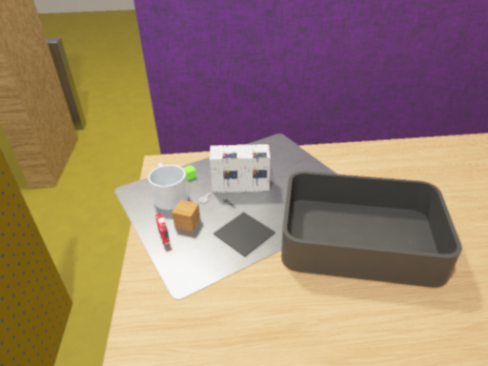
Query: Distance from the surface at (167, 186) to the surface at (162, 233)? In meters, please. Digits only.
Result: 0.11
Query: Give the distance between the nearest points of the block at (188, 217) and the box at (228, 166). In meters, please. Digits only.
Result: 0.09
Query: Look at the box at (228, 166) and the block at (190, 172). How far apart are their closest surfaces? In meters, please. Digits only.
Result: 0.04
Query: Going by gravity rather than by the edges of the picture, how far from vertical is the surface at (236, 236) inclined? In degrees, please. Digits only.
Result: 90
